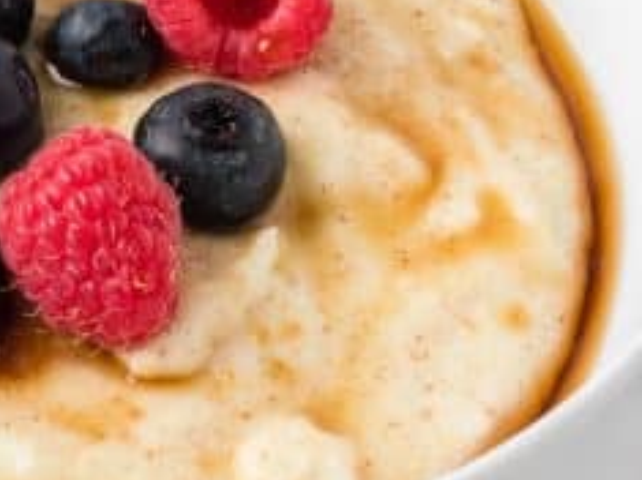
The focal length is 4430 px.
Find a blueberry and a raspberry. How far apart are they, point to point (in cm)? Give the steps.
Blueberry: pixel (214, 154), depth ≈ 47.3 cm
Raspberry: pixel (94, 238), depth ≈ 45.9 cm
Difference across the image ≈ 1.5 cm
Depth difference = 47.3 - 45.9 = 1.4 cm
Distance = √(difference across the image² + depth difference²) = √(1.5² + 1.4²) = 2.1 cm
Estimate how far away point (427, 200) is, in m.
0.484
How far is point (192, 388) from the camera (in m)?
0.464
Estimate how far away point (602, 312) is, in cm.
47.5
